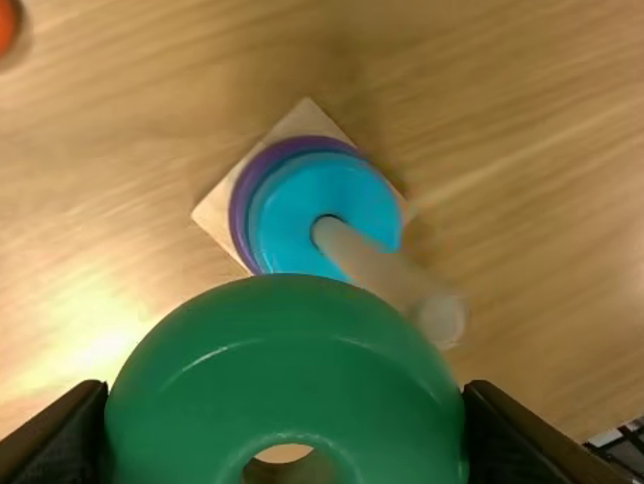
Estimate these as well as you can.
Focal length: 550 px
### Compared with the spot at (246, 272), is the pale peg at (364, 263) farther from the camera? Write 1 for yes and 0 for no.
0

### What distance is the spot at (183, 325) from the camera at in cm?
Maybe 8.3 centimetres.

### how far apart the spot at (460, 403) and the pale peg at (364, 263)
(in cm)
It comes to 8.7 centimetres.

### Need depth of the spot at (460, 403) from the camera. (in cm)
It's 8.6 centimetres away.

